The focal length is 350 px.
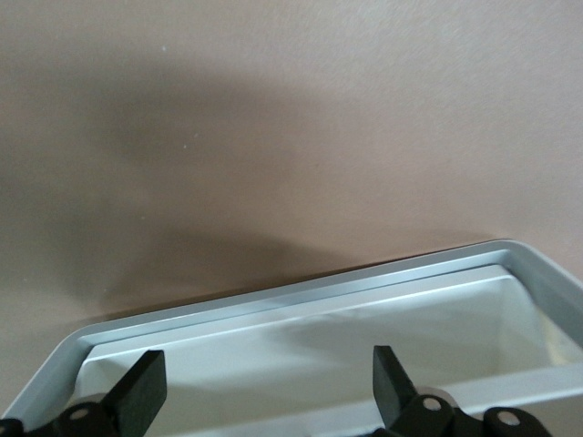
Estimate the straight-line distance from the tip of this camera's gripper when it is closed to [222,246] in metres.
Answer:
0.073

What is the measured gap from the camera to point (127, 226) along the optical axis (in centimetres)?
20.2

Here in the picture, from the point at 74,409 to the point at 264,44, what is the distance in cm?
15.6

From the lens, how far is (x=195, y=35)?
0.517 feet

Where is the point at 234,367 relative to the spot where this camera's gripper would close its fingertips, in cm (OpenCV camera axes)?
(-2.7, 2.8, 5.5)

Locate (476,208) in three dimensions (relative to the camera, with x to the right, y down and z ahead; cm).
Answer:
(10.4, -0.8, 20.0)

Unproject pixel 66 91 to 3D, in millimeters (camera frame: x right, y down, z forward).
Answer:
(-109, -63, 167)

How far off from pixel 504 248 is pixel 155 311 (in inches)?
8.59

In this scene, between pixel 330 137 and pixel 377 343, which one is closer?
pixel 330 137

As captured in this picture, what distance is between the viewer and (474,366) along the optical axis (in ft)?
0.728

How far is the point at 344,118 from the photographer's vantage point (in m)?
0.176

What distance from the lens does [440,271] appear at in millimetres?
203

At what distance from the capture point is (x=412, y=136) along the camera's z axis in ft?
0.593

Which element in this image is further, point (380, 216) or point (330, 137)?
point (380, 216)

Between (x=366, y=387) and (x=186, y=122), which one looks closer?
(x=186, y=122)

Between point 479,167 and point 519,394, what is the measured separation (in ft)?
0.364

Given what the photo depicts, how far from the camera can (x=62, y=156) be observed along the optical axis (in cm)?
18.2

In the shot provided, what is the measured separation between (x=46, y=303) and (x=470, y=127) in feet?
0.900

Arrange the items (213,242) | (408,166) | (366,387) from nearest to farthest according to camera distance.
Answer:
(408,166) < (213,242) < (366,387)

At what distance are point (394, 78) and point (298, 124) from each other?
0.051m

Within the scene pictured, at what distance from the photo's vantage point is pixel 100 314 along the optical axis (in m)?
0.232

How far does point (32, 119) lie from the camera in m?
0.173

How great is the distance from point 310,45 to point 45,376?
0.748ft

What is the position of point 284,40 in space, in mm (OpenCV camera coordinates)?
(-4, -83, 159)

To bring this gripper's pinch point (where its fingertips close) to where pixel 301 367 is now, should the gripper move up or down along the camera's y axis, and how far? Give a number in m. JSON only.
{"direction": "down", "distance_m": 0.028}

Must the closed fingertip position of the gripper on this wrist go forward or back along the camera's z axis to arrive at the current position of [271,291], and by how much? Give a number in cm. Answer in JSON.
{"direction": "forward", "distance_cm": 5.1}

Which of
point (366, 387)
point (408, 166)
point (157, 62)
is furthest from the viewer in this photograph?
point (366, 387)
